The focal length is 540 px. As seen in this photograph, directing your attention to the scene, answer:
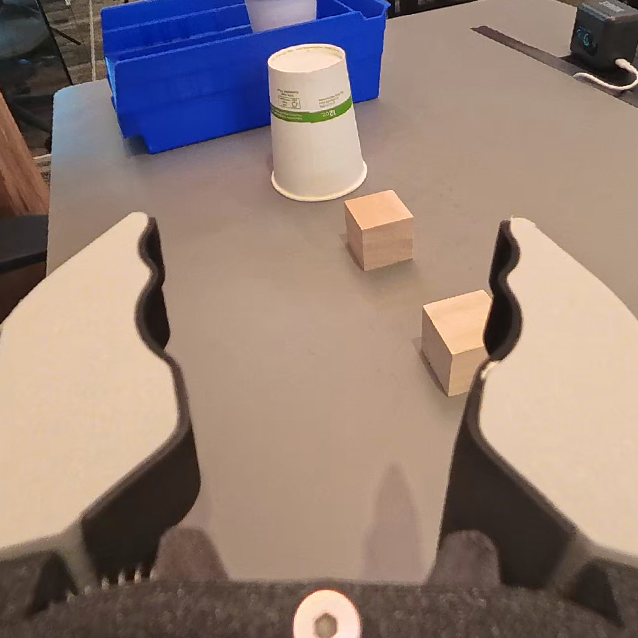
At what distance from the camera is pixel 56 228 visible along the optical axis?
47.1cm

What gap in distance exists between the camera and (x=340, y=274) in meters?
0.395

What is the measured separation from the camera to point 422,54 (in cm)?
68.2

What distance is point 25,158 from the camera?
2.885 ft

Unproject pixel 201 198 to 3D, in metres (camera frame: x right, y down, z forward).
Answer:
(-0.106, -0.114, 0.484)

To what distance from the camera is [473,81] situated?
0.607 meters

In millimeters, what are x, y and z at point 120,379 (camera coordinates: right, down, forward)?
(-29, 8, 81)

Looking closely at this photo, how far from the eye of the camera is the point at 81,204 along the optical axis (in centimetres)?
49.4

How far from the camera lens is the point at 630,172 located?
1.466ft

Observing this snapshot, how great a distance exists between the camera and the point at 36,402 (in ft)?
0.256

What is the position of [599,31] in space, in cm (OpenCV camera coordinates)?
(31.8, -32.9, 56.9)

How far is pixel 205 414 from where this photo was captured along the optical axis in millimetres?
323
